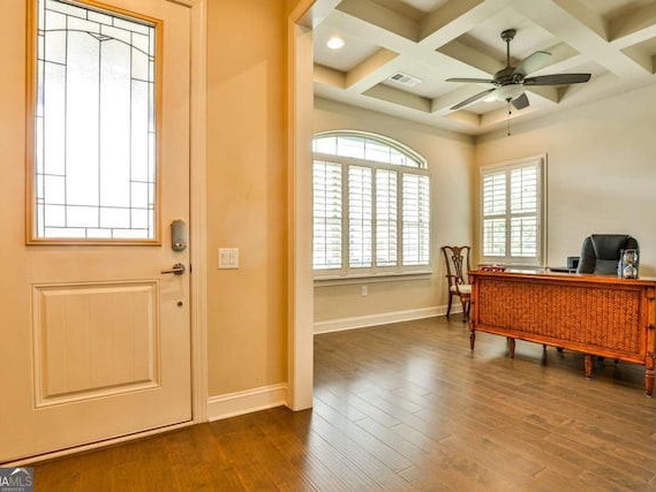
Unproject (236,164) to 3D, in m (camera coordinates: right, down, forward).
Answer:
(-0.57, -0.51, 2.28)

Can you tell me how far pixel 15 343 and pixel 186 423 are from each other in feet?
3.14

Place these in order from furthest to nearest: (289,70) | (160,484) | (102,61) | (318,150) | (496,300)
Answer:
(318,150), (496,300), (289,70), (102,61), (160,484)

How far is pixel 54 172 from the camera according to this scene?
5.97 feet

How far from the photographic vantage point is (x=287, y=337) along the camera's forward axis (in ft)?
8.01

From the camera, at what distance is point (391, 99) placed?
186 inches

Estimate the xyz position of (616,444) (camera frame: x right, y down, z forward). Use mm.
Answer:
(1534, 1055, 1931)

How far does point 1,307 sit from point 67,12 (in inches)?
59.0

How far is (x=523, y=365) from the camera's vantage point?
3243 mm

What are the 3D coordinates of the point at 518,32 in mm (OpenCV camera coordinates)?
(1838, -2060, 3506)

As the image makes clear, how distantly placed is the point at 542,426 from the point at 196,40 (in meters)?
3.05

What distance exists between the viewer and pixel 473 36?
11.9 feet

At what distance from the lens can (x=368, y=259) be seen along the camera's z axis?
4921mm

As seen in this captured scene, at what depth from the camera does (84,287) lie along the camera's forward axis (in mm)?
1881

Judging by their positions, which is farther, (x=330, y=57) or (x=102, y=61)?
(x=330, y=57)

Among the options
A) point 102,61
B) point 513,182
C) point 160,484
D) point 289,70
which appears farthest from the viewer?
point 513,182

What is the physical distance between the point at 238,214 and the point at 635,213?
15.2ft

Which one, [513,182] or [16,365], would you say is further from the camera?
[513,182]

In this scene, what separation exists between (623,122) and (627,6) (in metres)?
1.74

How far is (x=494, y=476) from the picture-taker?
1679 mm

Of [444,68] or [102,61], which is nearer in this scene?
[102,61]

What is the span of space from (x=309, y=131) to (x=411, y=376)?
2097mm

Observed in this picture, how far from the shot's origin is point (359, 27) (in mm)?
3152
